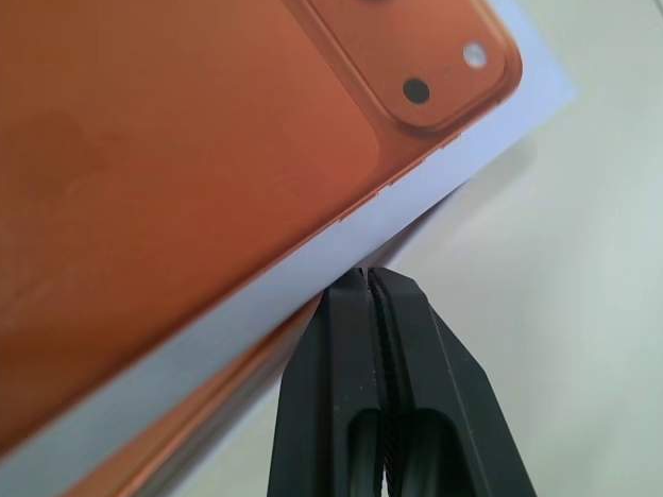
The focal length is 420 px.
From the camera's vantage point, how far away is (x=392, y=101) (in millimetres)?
102

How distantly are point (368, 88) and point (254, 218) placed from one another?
0.140ft

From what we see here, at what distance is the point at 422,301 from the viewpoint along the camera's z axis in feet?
0.25

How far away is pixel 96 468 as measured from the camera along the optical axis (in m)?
0.07

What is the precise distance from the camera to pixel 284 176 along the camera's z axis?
94mm

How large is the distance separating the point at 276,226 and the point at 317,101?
0.03 m

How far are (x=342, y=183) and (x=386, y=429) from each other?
5.4cm

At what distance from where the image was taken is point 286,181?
0.09 metres

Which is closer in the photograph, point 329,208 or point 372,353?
point 372,353

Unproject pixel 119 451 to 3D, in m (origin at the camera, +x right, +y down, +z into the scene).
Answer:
(-0.039, 0.037, 0.076)

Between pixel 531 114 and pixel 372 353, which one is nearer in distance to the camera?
pixel 372 353

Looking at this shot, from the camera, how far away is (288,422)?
0.06 meters

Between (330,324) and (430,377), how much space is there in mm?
18

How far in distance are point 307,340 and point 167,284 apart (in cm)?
3.2

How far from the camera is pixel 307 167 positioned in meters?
0.10

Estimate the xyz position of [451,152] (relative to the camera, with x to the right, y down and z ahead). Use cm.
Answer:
(2.8, -2.3, 10.0)

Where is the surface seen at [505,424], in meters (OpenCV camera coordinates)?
(0.025, 0.025, 0.060)

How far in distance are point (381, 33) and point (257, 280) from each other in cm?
7.0

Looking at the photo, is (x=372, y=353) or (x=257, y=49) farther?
(x=257, y=49)

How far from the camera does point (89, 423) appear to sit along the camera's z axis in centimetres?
7.3

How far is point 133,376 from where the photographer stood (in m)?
0.08
